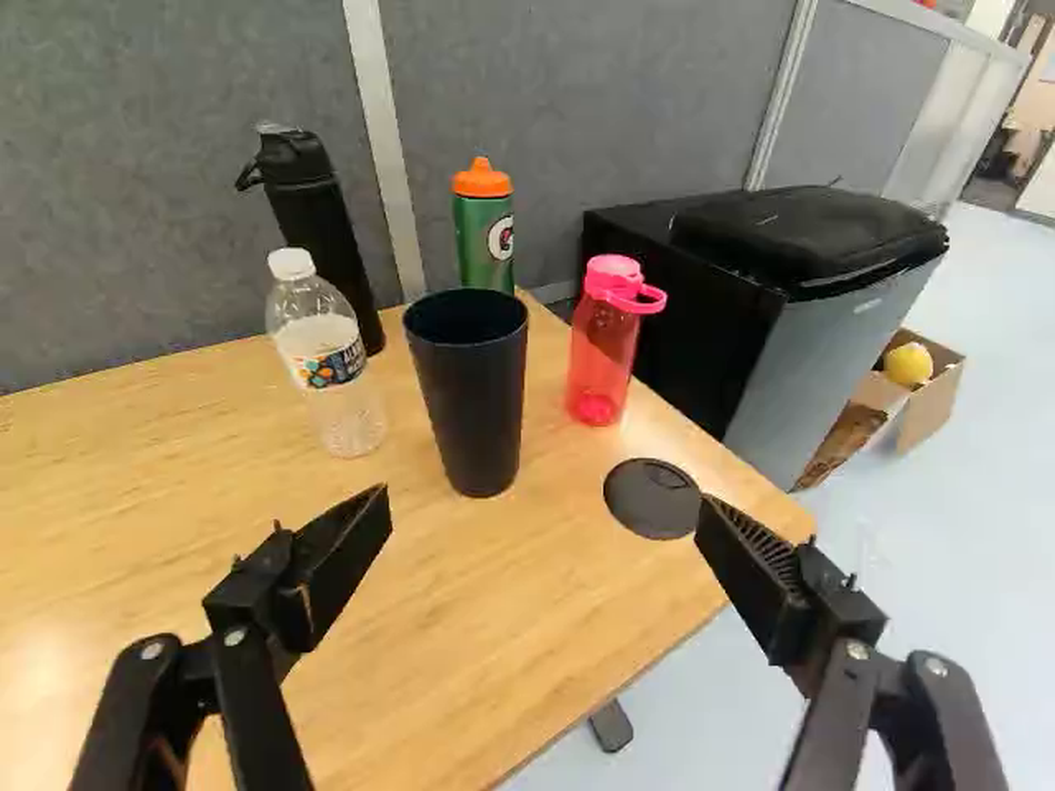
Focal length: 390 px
If you stuck a marker halfway between the pink-topped bottle seen at (x=617, y=297) and the black bottle seen at (x=290, y=165), which side of the marker would the pink-topped bottle seen at (x=617, y=297) be on, left or right? right
To keep the black cup from colliding with the black bottle seen at (x=290, y=165), which sideways direction in the image should it not be moved, left or right? left
With y measured upward from the image's bottom edge, which of the black bottle seen at (x=290, y=165) or the black cup comes first when sorting by y ascending? the black cup
